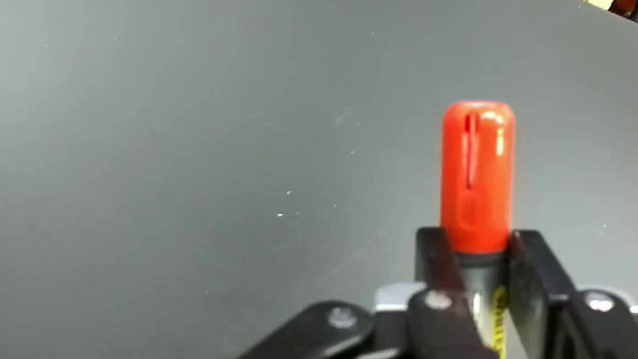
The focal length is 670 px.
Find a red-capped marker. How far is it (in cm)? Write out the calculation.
Location: (479, 121)
Edges: (444, 229), (509, 231)
Size in pixels = sqrt((509 - 444)^2 + (231 - 229)^2) = 65 px
True size ≈ 1.6 cm
Distance = focal length * true size / size in pixels = 670 * 1.6 / 65 = 16.5 cm
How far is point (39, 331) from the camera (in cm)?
29.3
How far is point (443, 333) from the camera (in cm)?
11.5
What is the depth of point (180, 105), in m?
0.346
